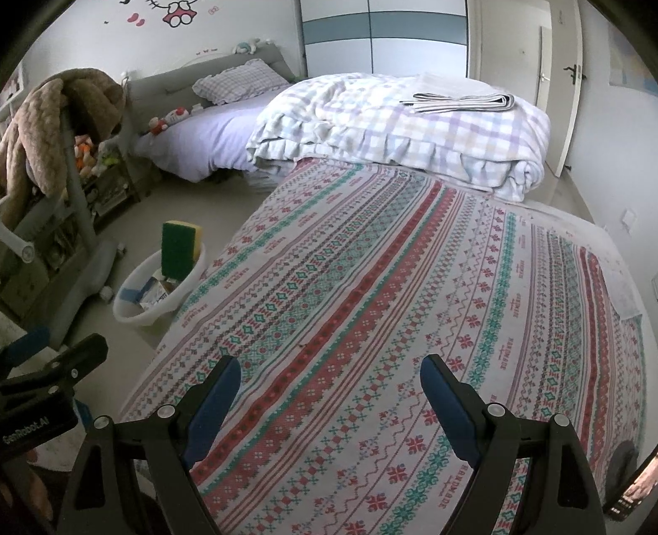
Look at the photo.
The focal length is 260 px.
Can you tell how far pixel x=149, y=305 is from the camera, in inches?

Looks like 11.1 in.

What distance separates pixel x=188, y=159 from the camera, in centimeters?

It's 97.5 cm away.

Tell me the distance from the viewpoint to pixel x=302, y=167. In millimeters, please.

Around 520 mm.

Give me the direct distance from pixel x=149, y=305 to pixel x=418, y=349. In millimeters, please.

About 329 mm.

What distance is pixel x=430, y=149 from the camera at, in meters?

Roughly 0.387 m from the viewpoint.

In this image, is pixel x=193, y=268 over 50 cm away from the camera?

Nope.

